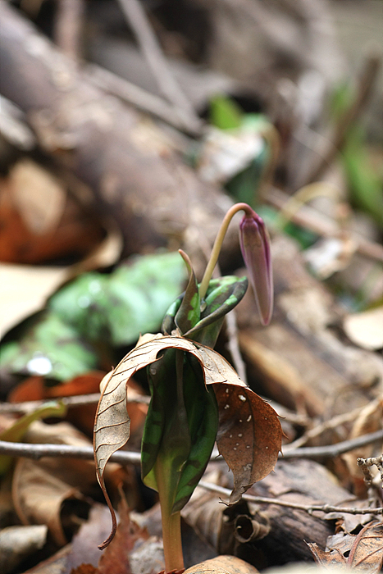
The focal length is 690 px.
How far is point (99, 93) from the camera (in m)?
0.380
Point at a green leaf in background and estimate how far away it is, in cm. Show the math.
Position in the image: (121, 298)
Opposite edges: (64, 320), (185, 274)
Size in pixels = sqrt((185 - 64)^2 + (320 - 274)^2) = 129 px
Actual size ≈ 5.0 cm
Depth = focal length * actual size / size in pixels = 690 * 5.0 / 129 = 26.7 cm
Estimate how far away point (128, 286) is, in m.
0.268
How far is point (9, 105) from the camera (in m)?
0.370
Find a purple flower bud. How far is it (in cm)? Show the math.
Position in the image: (257, 261)
Opposite edges: (249, 208), (267, 324)
Size in pixels = sqrt((267 - 249)^2 + (324 - 208)^2) = 117 px
Actual size ≈ 3.0 cm
Depth = focal length * actual size / size in pixels = 690 * 3.0 / 117 = 17.7 cm
